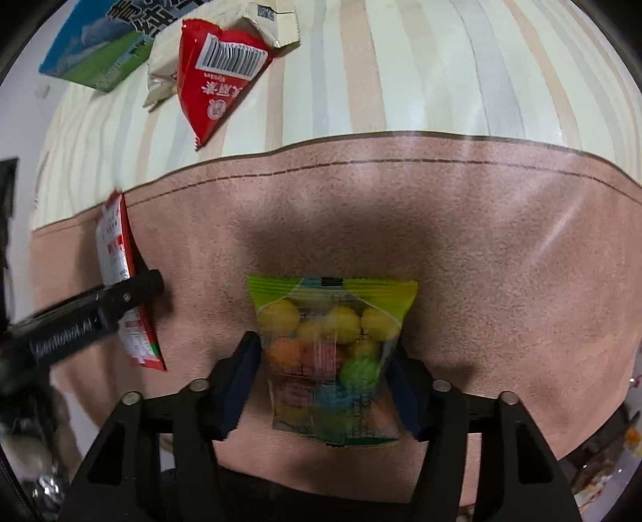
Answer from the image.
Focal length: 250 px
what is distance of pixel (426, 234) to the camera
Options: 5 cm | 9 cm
9 cm
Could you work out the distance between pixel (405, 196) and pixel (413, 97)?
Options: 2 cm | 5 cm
5 cm
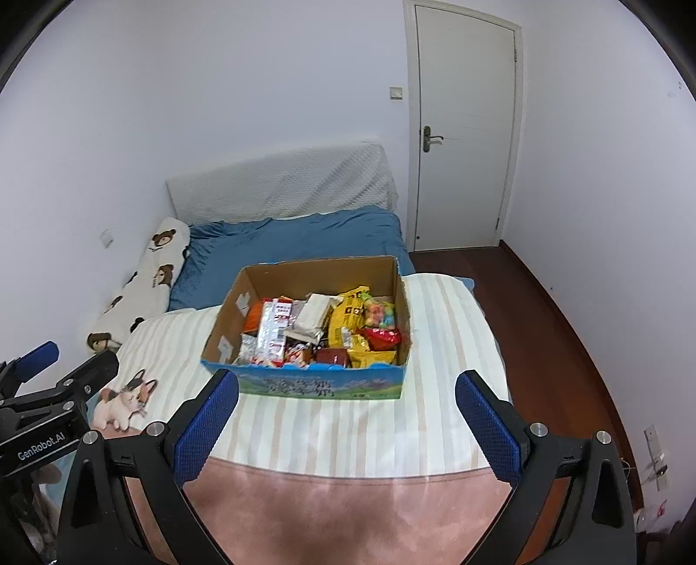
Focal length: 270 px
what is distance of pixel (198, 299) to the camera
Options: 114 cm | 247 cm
114 cm
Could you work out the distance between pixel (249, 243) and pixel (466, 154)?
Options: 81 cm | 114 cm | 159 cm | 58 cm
159 cm
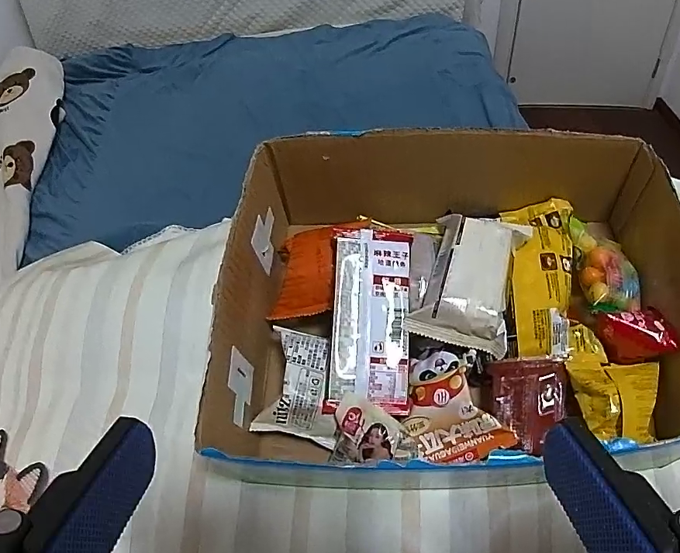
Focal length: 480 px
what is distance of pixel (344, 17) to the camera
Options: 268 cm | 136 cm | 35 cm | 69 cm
136 cm
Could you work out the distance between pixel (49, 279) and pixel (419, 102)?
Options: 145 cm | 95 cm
95 cm
